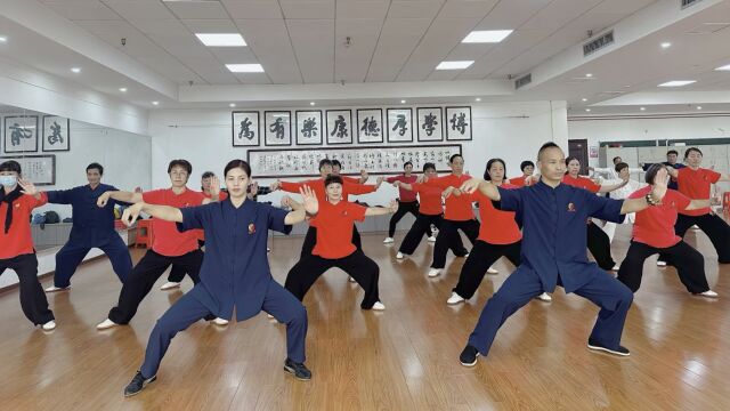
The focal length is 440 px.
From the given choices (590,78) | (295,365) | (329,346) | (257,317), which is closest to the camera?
(295,365)

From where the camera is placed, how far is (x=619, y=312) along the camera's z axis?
102 inches

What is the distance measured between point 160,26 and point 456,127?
252 inches

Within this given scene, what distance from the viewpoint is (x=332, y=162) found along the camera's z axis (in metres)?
5.83

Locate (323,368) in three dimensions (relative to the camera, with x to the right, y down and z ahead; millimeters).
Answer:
(-249, 974, 2611)

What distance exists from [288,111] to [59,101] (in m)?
4.17

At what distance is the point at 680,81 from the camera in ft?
30.4

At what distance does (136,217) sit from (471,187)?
5.95 ft

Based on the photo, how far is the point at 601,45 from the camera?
20.2 feet

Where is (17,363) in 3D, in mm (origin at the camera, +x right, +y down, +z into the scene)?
(-2246, 1022, 2818)

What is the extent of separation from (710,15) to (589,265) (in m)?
4.16

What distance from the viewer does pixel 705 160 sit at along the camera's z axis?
1210cm

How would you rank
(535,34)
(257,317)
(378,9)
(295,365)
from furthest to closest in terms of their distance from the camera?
(535,34)
(378,9)
(257,317)
(295,365)

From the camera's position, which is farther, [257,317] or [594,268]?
[257,317]

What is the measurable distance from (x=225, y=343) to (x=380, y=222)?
6.71m

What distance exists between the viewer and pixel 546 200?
2.64 meters

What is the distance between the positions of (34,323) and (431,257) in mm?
4662

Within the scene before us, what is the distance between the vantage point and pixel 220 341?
3121 millimetres

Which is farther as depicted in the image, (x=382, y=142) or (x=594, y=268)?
(x=382, y=142)

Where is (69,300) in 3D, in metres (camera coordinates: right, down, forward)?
(-3.01, 0.97, 4.44)

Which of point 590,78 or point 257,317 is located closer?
point 257,317

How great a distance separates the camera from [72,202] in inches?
169

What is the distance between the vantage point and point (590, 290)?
259 centimetres
